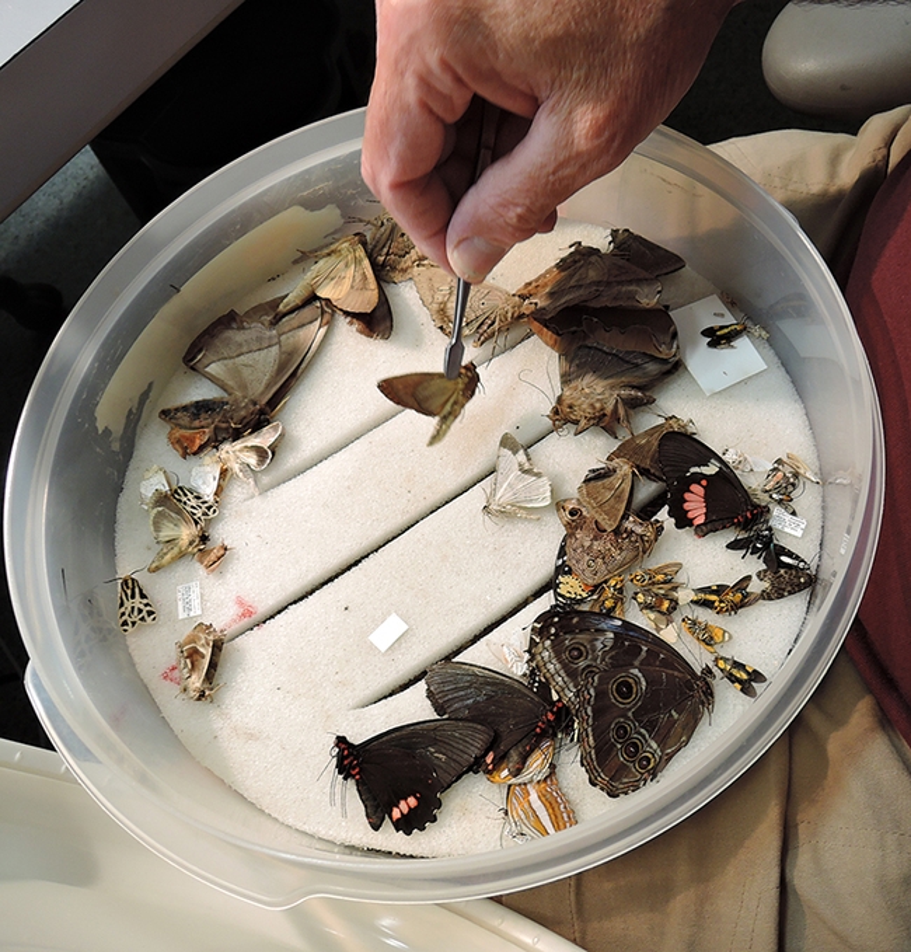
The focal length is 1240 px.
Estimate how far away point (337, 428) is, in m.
0.447
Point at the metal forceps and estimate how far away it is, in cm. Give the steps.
Pixel: (466, 286)
Edges: (449, 379), (491, 104)
Span in the image = sqrt((491 - 449)^2 + (379 - 104)^2) = 278 px
Real span ≈ 8.8 cm
Depth = focal length * real span / span in the image = 1240 * 8.8 / 278 = 39.3 cm
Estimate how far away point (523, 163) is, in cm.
32.4
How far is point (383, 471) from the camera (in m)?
0.440
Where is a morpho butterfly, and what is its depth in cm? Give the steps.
Pixel: (620, 694)
Edges: (555, 612), (670, 759)
Span in the image = sqrt((670 - 555)^2 + (759 - 612)^2) = 187 px
Real span ≈ 6.0 cm
Depth = focal length * real span / span in the image = 1240 * 6.0 / 187 = 39.8 cm
